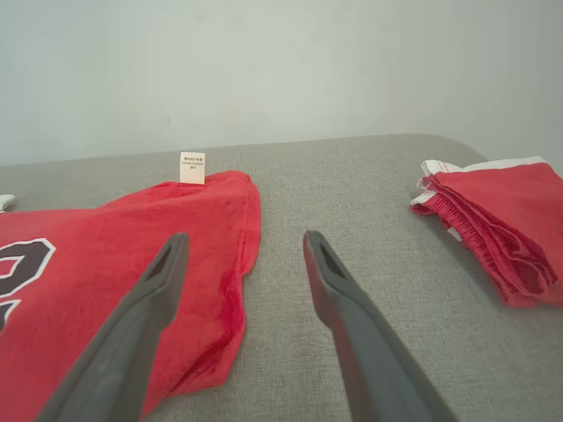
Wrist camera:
**Question:** So how far away from us is point (101, 348) in this picture in centimetres?
**Answer:** Approximately 5.9 cm

**Question:** Where along the depth axis is point (555, 200), counting from the camera in centimetres?
**Answer:** Approximately 24.2 cm

**Question:** What depth does the camera see point (17, 345) at in centimetres?
**Answer:** Approximately 11.3 cm

**Question:** 30 cm — is point (551, 343) closer than that to the camera?
**Answer:** Yes

**Question:** Pick the farther one: point (180, 240) or point (207, 97).
**Answer:** Point (207, 97)

**Question:** how far away is point (370, 278) from the camera in this shot
I need it in centimetres.
**Answer:** Approximately 22.8 cm

